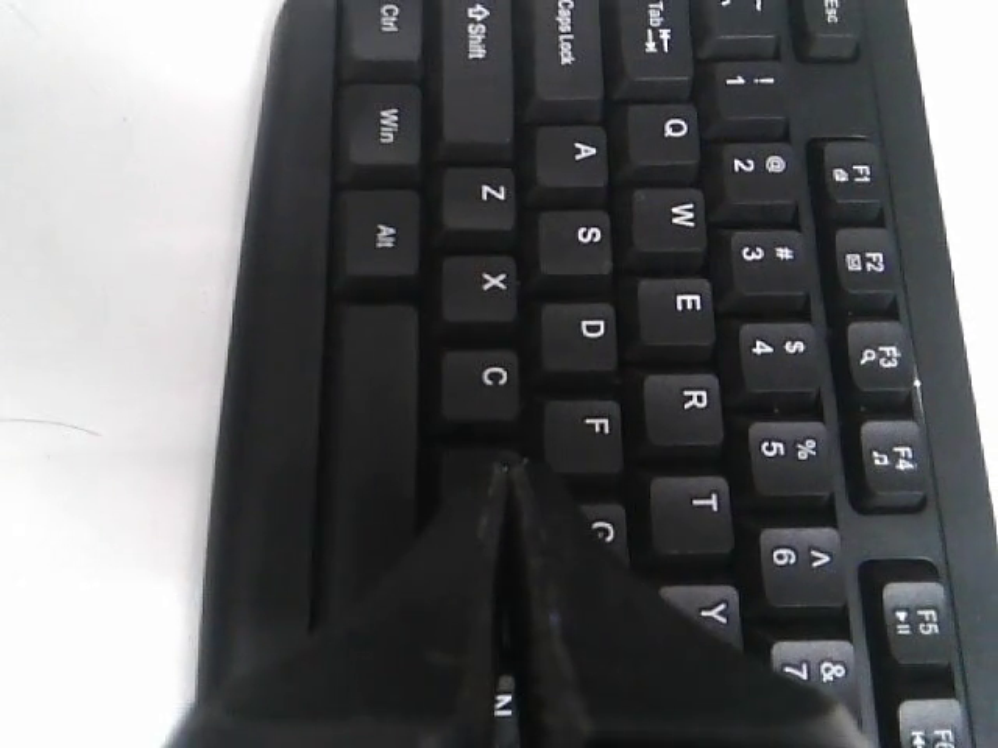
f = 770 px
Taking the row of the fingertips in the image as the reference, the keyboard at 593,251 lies above it.
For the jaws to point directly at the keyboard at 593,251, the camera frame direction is up.
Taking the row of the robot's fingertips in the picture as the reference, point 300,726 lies below it.
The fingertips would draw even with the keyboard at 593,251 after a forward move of 5.1 cm.
